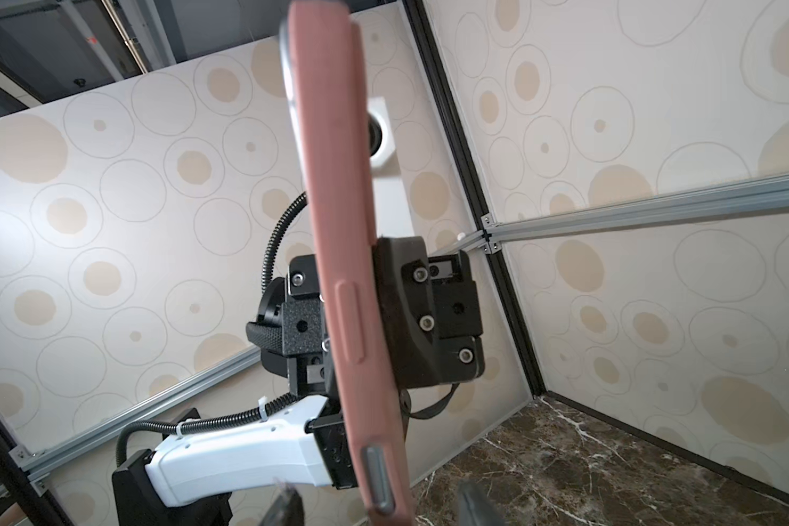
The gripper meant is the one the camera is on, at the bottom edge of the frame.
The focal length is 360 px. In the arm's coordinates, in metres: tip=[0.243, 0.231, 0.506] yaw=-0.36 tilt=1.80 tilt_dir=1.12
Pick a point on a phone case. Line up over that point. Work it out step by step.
Phone case: at (345, 259)
Going straight down, the gripper lands at: (382, 504)
Offset right in the image ≈ 0.016 m (as if seen from straight overhead; perspective puts the point's pixel left of the landing spot)
Offset up in the image ≈ -0.010 m (as if seen from straight overhead; perspective puts the point's pixel above the landing spot)
Image right, in the arm's axes = (cos(yaw), sin(yaw)) = (cos(-0.36), sin(-0.36)) = (0.936, -0.352)
Image up, in the arm's axes = (-sin(yaw), cos(yaw)) = (0.352, 0.936)
Move = offset right · image right + offset up · image up = 0.016 · (0.936, -0.352) + (-0.010) · (0.352, 0.936) = (0.011, -0.015) m
Goal = tip + move = (0.243, 0.231) + (0.011, -0.015) = (0.254, 0.216) m
Length of the move = √(0.011² + (-0.015)²) = 0.019 m
Lined up already (within 0.02 m)? 0.019 < 0.02, so yes
